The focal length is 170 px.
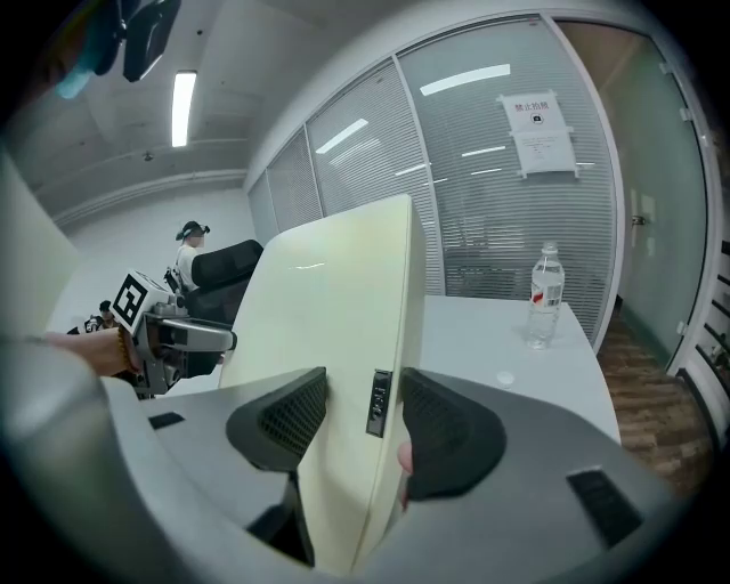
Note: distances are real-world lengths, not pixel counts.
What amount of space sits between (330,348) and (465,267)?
113.2 cm

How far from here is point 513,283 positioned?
837 mm

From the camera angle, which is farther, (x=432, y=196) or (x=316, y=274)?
(x=432, y=196)

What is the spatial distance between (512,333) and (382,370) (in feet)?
1.474

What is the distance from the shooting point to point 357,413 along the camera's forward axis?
0.279 ft

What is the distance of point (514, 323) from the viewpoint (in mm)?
380

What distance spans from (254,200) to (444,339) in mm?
3603

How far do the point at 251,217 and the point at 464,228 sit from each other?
3.747 metres

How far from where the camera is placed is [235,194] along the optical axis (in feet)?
8.971

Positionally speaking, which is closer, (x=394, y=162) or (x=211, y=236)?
(x=394, y=162)

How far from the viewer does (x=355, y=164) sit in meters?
1.220

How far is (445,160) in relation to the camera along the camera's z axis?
83.1cm

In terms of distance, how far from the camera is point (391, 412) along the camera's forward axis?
3.08 inches

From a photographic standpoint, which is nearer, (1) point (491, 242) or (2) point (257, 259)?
(2) point (257, 259)

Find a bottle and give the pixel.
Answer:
(546, 295)

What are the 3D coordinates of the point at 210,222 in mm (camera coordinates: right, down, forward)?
(-2896, -1255, 2477)

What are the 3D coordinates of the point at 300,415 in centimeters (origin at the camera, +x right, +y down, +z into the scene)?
(-2.9, 5.7, 6.5)

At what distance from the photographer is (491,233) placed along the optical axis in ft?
2.743
